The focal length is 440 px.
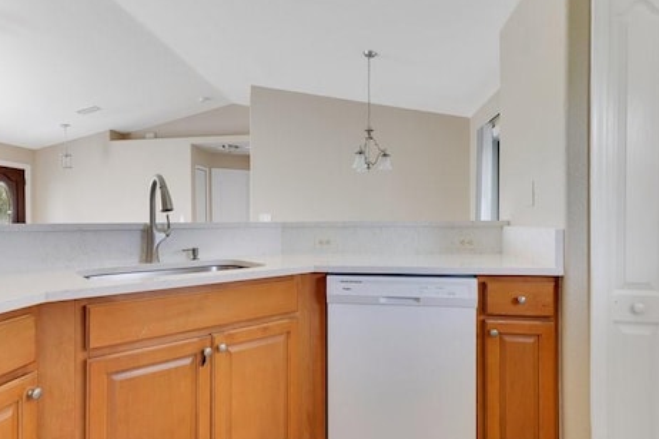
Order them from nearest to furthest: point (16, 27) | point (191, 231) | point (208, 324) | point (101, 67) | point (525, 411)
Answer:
point (208, 324), point (525, 411), point (191, 231), point (16, 27), point (101, 67)

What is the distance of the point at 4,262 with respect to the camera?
1528mm

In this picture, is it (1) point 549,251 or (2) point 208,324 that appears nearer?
(2) point 208,324

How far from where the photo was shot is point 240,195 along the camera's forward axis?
276 inches

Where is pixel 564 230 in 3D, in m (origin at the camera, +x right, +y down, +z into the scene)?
(0.88, 0.04, 1.73)

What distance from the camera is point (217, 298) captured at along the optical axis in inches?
59.9

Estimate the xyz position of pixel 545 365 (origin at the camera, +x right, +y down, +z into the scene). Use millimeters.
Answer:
(830, 566, 1761)

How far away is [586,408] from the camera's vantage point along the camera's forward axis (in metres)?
1.70

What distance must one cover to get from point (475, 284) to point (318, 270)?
2.04 feet

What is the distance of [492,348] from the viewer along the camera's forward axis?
178 centimetres

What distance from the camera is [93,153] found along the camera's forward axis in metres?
7.04

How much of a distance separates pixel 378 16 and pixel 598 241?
192 centimetres

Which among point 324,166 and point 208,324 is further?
point 324,166

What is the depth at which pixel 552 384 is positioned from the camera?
176cm

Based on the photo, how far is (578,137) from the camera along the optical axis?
170cm

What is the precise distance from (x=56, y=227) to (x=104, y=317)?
66 cm

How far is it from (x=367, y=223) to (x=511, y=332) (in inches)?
37.8

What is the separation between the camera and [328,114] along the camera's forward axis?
17.1ft

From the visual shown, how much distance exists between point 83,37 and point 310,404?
4070 millimetres

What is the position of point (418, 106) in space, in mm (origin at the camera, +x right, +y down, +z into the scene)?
(956, -1230, 4929)

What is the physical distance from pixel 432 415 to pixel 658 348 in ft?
2.75

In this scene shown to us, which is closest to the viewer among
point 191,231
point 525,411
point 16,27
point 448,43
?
point 525,411

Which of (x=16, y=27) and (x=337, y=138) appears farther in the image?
(x=337, y=138)
